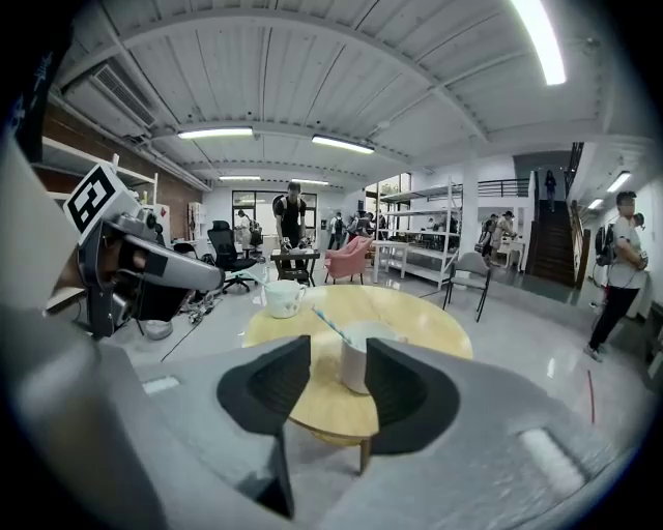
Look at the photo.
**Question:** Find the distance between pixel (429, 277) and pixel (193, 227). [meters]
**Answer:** 6.33

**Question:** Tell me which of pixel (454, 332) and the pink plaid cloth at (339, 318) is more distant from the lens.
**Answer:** not found

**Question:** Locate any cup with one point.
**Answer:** (356, 360)

